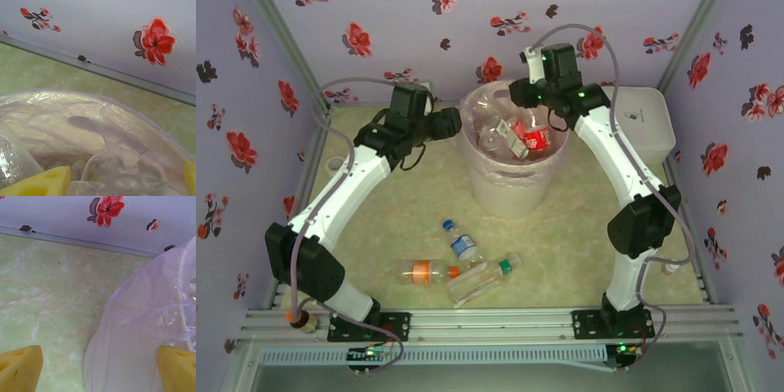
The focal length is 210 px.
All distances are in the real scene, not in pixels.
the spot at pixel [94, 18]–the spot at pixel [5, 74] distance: 30.0 centimeters
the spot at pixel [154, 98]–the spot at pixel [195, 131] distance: 11.5 centimeters
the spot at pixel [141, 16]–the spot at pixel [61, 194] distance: 36.0 centimeters
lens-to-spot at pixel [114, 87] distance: 49.8 centimeters
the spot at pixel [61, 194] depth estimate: 7.1 centimeters
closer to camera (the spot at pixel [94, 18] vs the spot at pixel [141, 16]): The spot at pixel [141, 16]
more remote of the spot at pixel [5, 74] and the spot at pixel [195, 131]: The spot at pixel [5, 74]
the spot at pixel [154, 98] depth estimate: 46.3 centimeters
